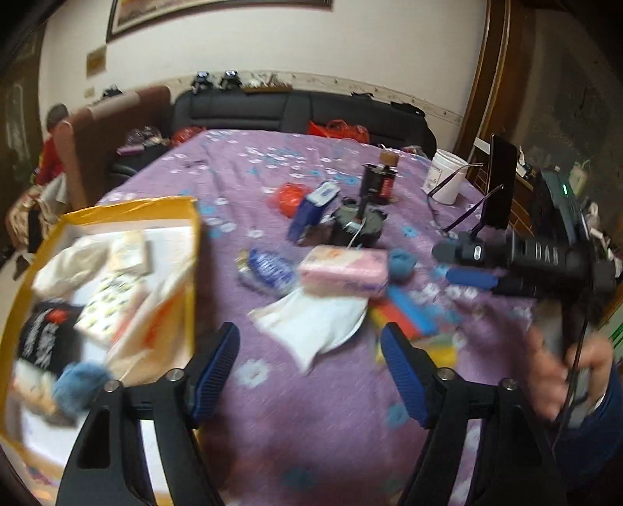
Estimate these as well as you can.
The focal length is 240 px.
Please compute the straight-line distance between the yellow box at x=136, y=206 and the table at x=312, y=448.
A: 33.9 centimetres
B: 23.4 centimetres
A
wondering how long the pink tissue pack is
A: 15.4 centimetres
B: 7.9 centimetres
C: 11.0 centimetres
B
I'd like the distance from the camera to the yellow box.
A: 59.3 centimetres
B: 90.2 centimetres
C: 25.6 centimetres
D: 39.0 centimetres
C
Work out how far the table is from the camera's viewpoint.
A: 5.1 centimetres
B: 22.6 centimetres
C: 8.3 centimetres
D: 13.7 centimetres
D
